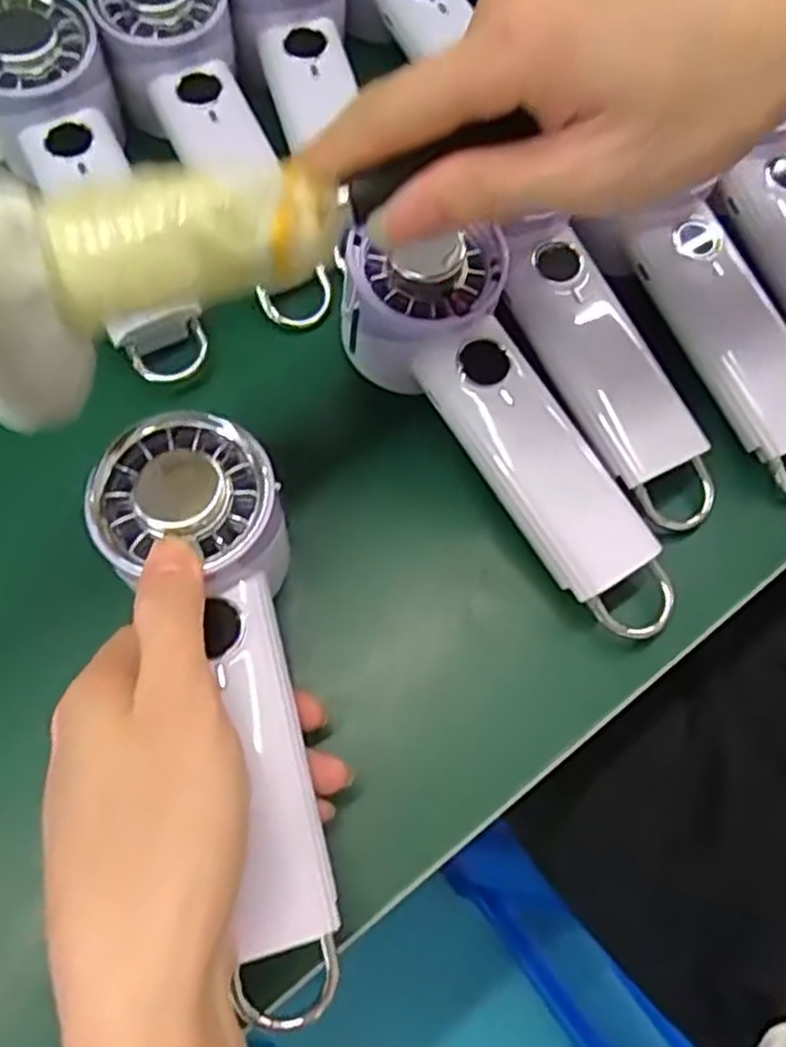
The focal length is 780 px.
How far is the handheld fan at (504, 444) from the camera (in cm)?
31.6
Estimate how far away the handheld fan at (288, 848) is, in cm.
25.9
